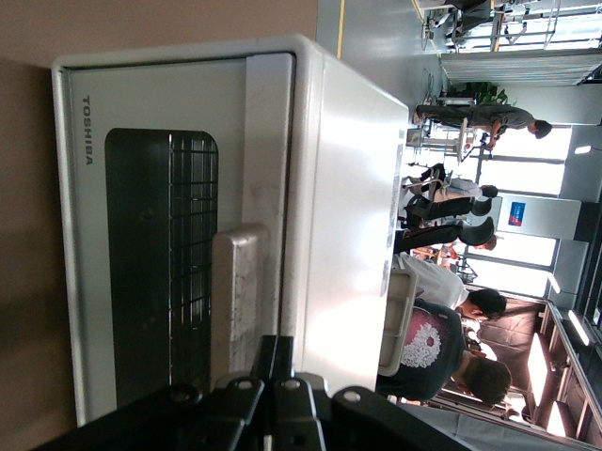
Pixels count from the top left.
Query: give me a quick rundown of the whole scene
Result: The view is rotated sideways, with a white Toshiba appliance with a dark window up close and a black gripper at the bottom edge. Behind it is a bright indoor workspace with several people, large windows and ceiling lights.
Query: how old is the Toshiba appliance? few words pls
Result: Can't tell from the photo.
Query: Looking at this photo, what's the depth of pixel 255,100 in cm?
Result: 16.1 centimeters
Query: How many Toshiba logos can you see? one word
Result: One
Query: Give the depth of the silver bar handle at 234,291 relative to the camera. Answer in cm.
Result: 14.9 centimeters
